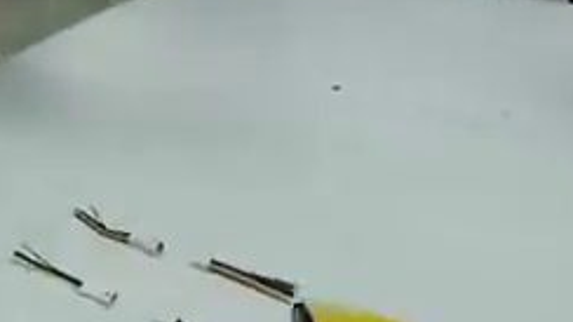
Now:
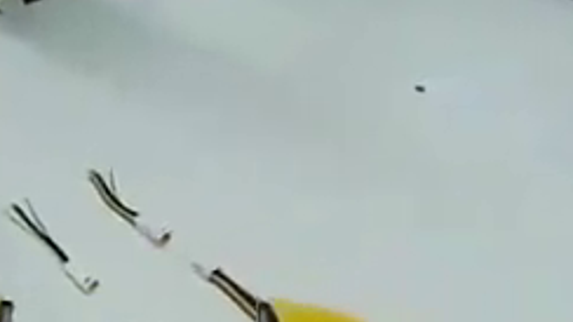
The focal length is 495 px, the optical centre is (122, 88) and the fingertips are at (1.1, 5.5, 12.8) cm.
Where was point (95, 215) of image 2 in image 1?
[91, 243]
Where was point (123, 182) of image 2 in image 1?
[104, 211]
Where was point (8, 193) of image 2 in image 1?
[8, 244]
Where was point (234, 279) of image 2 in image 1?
[230, 264]
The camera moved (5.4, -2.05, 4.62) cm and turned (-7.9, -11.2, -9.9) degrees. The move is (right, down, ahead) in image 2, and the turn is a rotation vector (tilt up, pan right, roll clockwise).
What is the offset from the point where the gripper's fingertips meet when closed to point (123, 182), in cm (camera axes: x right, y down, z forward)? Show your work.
Same point in image 1: (104, 211)
Lens distortion: small
With the camera's turn undone = (104, 211) rotated by (7.9, 11.2, 9.9) degrees = (186, 145)
Disparity in x = 186 − 123 = 63 px
Pixels from centre = 186 − 122 = 64 px
Depth = (focal length × move right − pixels from centre × move ahead) ÷ disparity = (495 × 5.4 − 64 × 4.62) ÷ 63 = (2673 − 295.68) ÷ 63 = 2377.32 ÷ 63 = 37.7 cm
Right of the camera = (x − centre x) × depth ÷ focal length = (123 − 122) × 37.7 ÷ 495 = 0.1 cm
Down from the camera = (y − centre y) × depth ÷ focal length = (182 − 88) × 37.7 ÷ 495 = 7.2 cm
From the fingertips = (right, down, depth) − fingertips = (0.1, 7.2, 37.7) − (1.1, 5.5, 12.8) = (-1.0, 1.7, 24.9) cm
Would the fingertips close on that exact spot? no
